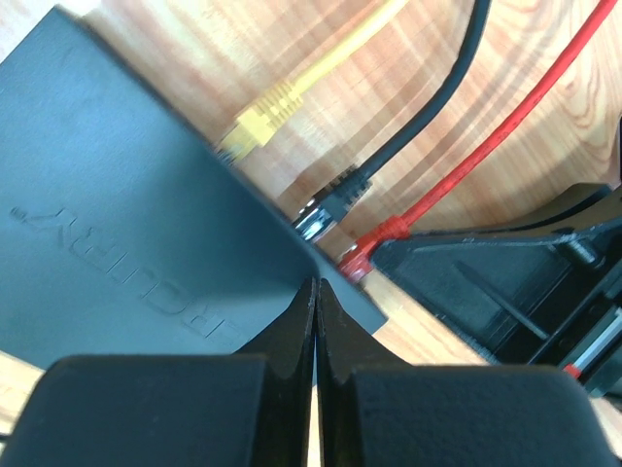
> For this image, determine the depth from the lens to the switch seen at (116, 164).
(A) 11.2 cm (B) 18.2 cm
A
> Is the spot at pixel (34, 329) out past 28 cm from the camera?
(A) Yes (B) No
B
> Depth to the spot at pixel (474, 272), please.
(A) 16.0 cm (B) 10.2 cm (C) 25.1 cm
A
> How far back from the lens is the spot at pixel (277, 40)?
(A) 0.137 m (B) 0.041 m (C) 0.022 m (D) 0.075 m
A
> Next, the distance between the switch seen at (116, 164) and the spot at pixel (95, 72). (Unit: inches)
1.0 in
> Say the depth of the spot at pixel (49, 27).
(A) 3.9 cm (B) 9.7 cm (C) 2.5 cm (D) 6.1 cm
B
